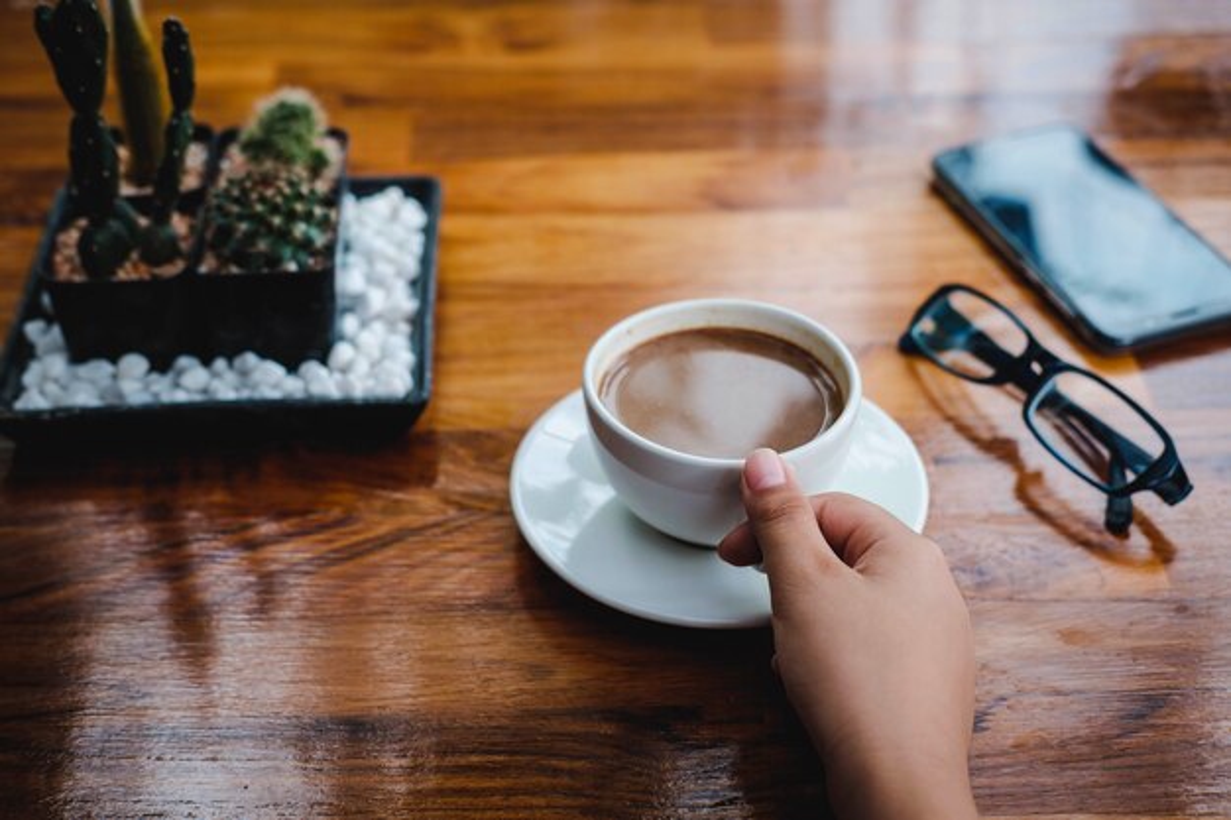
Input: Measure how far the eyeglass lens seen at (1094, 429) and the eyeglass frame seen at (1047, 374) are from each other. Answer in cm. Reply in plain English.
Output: The eyeglass lens seen at (1094, 429) and the eyeglass frame seen at (1047, 374) sit about 2.9 cm from each other.
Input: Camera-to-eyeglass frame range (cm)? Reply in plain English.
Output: From where the picture was taken, the eyeglass frame is about 71.2 cm away.
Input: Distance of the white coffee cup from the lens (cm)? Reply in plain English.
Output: The white coffee cup is at a depth of 60.1 cm.
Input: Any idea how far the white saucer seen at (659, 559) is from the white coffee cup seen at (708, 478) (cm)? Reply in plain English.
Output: distance from the white saucer seen at (659, 559) to the white coffee cup seen at (708, 478) is roughly 4.5 cm
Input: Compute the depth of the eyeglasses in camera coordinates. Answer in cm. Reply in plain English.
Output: Along the camera's viewing axis, the eyeglasses are 71.7 cm out.
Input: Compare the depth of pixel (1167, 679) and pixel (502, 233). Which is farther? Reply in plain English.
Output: When pixel (1167, 679) and pixel (502, 233) are compared by camera distance, the farther is pixel (502, 233).
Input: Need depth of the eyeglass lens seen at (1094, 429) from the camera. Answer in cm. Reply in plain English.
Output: The picture puts the eyeglass lens seen at (1094, 429) at a depth of 70.2 cm.
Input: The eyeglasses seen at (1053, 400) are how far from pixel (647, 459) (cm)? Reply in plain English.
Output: Measured in 3D, the distance from pixel (647, 459) to the eyeglasses seen at (1053, 400) is 20.0 cm.
